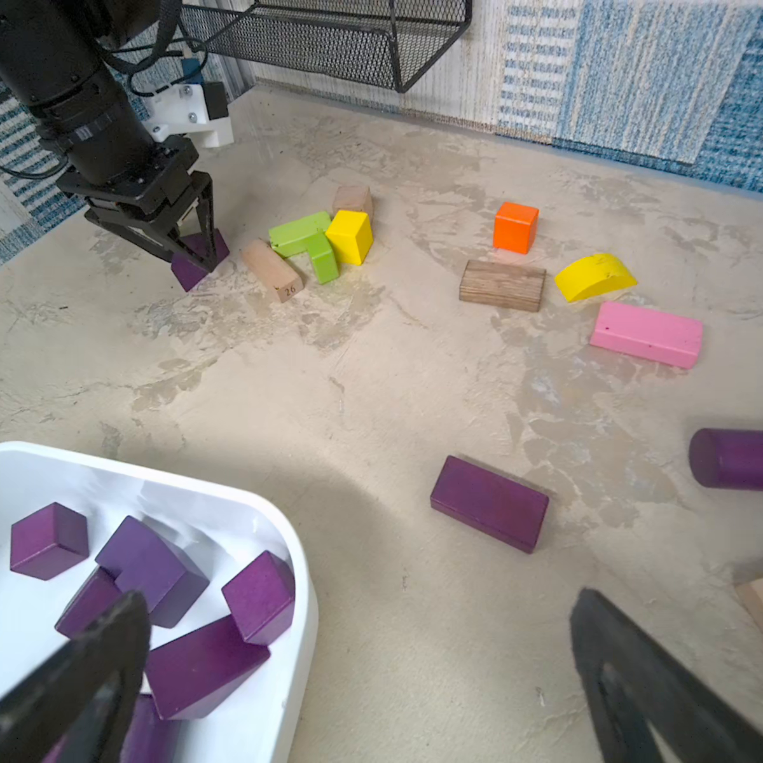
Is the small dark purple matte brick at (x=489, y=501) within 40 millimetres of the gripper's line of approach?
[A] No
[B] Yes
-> [A] No
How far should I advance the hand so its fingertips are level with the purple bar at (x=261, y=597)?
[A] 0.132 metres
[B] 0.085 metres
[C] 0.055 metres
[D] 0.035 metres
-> [B] 0.085 metres
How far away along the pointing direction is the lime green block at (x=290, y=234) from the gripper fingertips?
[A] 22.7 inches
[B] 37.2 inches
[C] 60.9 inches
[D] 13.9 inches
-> [D] 13.9 inches
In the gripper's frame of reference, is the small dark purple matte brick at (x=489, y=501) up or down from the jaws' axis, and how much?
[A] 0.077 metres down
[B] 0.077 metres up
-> [A] 0.077 metres down
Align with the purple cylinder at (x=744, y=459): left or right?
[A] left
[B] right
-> [B] right
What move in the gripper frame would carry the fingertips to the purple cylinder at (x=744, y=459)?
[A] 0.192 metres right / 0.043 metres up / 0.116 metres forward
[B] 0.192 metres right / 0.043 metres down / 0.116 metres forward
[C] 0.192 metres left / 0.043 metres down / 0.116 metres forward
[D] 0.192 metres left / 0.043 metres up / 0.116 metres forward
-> [B] 0.192 metres right / 0.043 metres down / 0.116 metres forward
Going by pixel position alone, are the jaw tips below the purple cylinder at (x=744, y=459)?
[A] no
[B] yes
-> [B] yes
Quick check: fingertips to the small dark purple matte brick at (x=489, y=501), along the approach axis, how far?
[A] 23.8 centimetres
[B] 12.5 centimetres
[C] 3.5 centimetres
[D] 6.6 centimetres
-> [B] 12.5 centimetres
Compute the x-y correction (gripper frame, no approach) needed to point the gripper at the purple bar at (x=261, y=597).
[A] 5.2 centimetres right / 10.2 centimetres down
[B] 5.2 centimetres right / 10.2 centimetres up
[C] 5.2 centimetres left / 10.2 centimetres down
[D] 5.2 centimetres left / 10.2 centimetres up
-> [C] 5.2 centimetres left / 10.2 centimetres down
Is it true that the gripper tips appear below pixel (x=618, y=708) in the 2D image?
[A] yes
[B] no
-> [B] no
